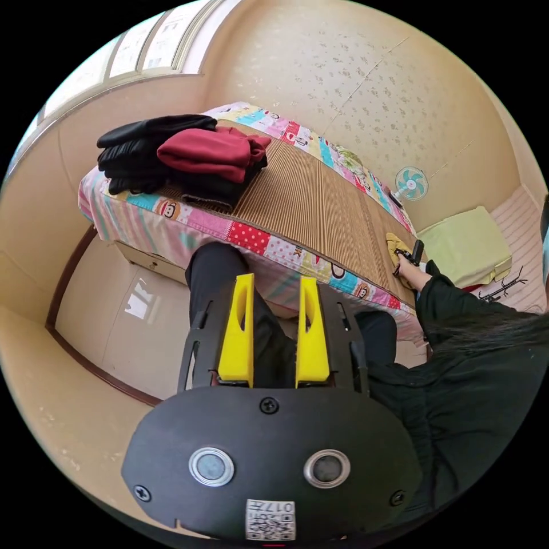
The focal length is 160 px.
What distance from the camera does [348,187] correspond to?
0.900m

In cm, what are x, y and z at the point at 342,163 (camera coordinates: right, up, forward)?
(57.5, 100.8, 111.3)

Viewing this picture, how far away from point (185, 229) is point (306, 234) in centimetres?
36.6

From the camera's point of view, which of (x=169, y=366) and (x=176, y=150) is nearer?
(x=176, y=150)

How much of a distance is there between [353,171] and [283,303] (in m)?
1.322

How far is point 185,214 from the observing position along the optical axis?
0.377 meters

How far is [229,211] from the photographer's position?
1.393 ft

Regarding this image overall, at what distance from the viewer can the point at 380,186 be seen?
4.449 ft

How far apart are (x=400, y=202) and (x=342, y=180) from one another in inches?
42.76

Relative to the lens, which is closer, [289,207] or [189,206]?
[189,206]

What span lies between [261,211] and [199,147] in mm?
255

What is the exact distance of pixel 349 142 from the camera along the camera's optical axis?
121.4 cm

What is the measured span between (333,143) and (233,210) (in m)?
1.661

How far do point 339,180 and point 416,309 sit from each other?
90.9 cm

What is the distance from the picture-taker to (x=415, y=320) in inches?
27.45

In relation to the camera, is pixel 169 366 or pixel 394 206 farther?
pixel 394 206

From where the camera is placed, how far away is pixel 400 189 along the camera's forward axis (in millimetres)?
1286

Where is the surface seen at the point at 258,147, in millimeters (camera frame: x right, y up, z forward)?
(-49, 376, 365)

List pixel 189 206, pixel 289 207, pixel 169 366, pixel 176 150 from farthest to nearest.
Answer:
pixel 169 366 → pixel 289 207 → pixel 189 206 → pixel 176 150

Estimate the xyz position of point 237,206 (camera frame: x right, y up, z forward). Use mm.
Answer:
(-114, 220, 442)

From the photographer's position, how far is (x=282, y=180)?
0.596m

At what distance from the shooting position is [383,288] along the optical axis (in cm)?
59.1

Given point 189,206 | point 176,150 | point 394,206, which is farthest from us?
point 394,206
